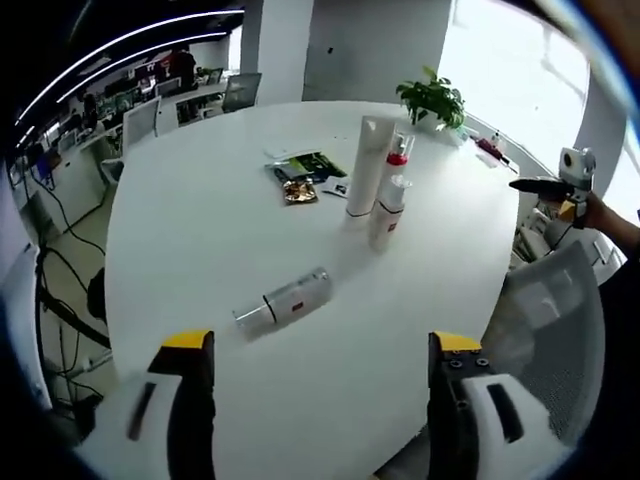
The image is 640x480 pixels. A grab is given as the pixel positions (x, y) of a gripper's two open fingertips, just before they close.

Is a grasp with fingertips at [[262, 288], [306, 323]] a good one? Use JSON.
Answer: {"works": true}

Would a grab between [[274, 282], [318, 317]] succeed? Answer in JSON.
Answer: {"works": true}

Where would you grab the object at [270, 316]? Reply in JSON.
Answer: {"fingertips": [[280, 280], [291, 330]]}

